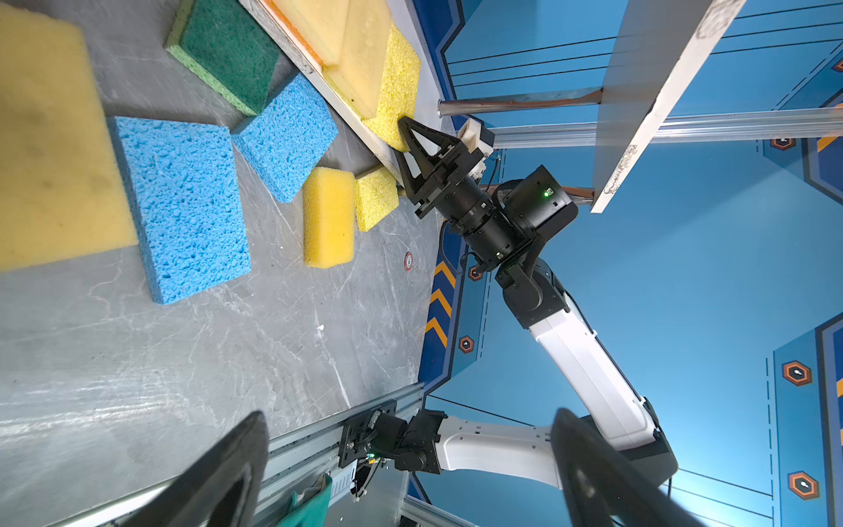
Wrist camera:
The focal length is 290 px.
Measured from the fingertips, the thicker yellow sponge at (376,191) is 41.1 centimeters away.
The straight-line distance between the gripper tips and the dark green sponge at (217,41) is 28.6 centimeters.
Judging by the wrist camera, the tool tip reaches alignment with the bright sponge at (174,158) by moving up.
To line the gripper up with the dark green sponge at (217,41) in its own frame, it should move 14.4 centimeters to the left and 12.6 centimeters up.
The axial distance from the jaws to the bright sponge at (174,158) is 16.1 centimeters.
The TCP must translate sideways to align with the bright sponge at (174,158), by 16.7 centimeters to the left.
